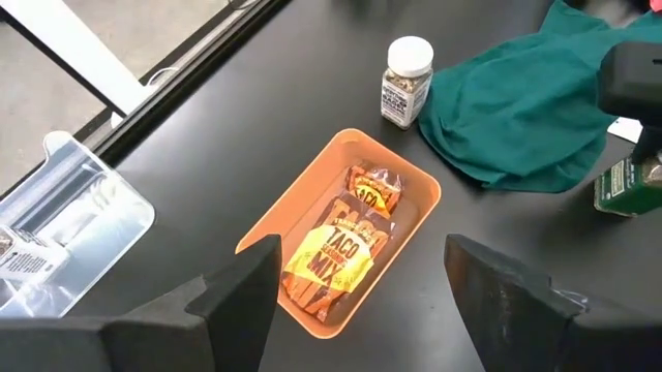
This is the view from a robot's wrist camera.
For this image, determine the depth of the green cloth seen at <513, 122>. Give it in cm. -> 37.8 centimetres
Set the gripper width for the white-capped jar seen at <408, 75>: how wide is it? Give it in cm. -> 5.2 centimetres
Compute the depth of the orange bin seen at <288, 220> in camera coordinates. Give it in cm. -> 36.6 centimetres
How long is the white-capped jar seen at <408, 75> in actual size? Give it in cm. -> 10.7 centimetres
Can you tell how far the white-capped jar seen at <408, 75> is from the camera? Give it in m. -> 0.347 metres
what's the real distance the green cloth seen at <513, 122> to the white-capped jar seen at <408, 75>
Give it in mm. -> 137 millimetres
